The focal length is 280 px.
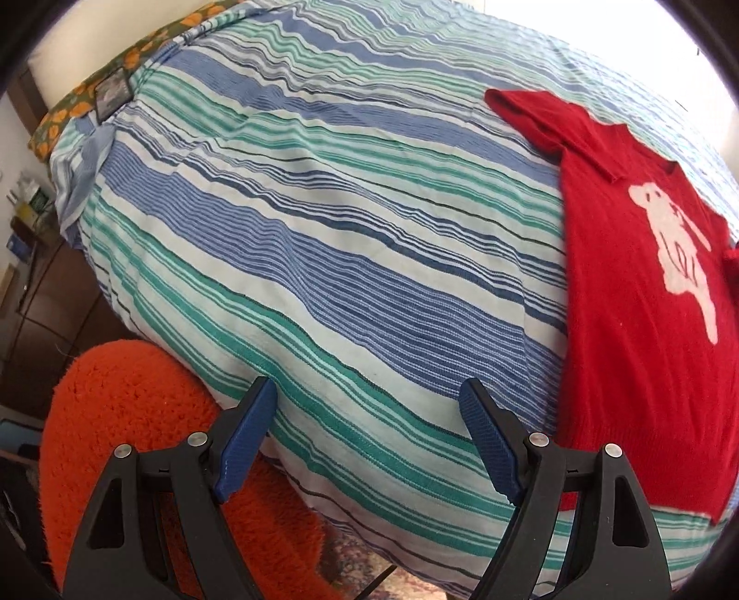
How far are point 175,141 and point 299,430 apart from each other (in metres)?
0.38

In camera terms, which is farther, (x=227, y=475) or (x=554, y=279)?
(x=554, y=279)

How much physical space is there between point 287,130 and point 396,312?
257 millimetres

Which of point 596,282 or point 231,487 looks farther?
point 596,282

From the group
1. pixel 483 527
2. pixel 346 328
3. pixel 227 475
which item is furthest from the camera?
pixel 346 328

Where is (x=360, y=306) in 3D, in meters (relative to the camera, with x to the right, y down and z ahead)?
(-0.007, -0.001, 0.171)

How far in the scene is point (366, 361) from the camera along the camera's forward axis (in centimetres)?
15.2

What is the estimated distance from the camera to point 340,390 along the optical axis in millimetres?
138

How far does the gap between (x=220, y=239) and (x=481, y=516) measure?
0.25 meters

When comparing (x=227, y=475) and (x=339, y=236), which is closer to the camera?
(x=227, y=475)

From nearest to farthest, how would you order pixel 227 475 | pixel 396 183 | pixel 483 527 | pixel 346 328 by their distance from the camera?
pixel 227 475
pixel 483 527
pixel 346 328
pixel 396 183

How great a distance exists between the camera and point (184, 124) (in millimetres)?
274

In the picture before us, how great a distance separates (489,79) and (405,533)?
55.8cm

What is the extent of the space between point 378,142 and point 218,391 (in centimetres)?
25.7

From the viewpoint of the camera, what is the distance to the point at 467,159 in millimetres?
234

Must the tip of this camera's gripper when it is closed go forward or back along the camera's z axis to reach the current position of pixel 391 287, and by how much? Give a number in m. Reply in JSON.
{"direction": "forward", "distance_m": 0.047}

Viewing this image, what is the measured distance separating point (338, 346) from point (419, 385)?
0.05 meters

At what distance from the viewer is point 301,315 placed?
0.521 feet

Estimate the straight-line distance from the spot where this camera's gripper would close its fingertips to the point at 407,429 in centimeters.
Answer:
3.1

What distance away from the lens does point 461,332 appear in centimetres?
16.2

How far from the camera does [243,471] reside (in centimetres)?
7.4

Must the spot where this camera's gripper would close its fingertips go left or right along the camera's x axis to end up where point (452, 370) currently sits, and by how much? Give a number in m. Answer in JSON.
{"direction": "right", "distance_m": 0.045}

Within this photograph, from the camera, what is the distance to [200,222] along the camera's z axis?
20.4 cm

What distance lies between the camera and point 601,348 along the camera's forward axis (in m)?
0.14

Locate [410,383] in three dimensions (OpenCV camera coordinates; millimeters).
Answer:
(21, 40, 147)

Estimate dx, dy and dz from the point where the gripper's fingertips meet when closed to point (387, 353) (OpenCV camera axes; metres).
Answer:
(0.009, -0.010, 0.025)

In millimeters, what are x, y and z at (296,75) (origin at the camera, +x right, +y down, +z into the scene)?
(-116, -363, 326)
